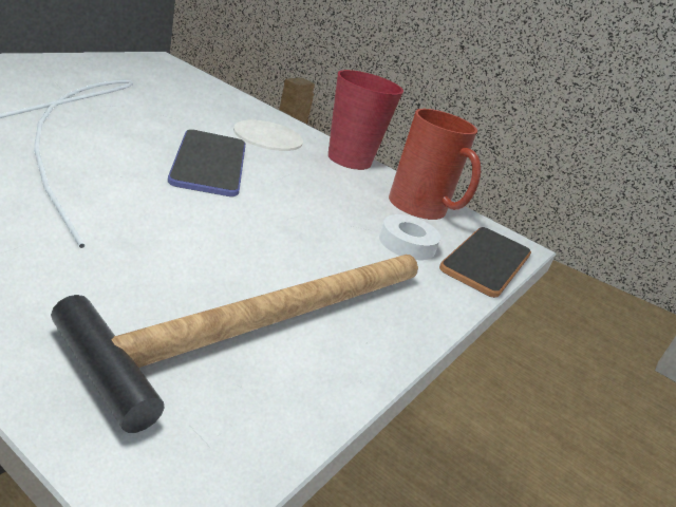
[request] Estimate the distance from the camera to pixel (13, 442). I need it in centimeters. Leave out the unit.
[reply] 33.4
[request] Where along the depth axis is the coaster @ (268, 135), counting from the camera? I need it in centimeters. Leave out the unit.
[reply] 82.5
[request] Give me the depth of pixel (475, 286). I need it in centimeters. Leave out the unit.
[reply] 60.4
[request] closer to camera: pixel (17, 248) or the mug @ (434, 165)?
[reply] pixel (17, 248)
